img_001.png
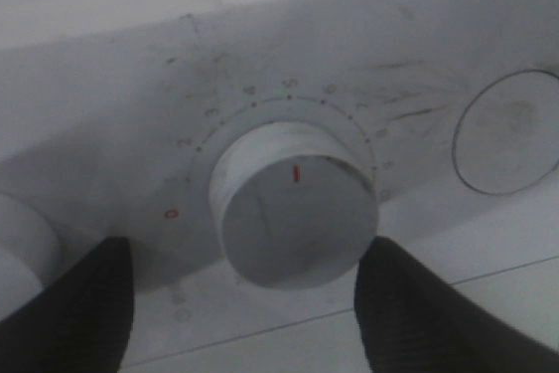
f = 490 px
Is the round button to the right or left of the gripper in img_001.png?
right

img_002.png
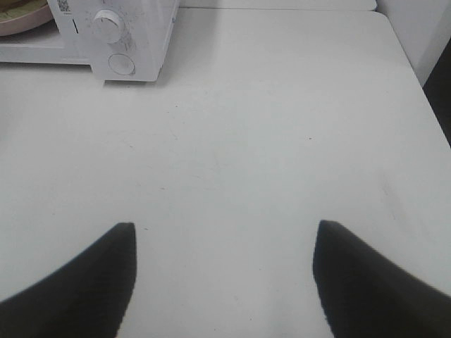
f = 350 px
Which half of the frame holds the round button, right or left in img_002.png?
left

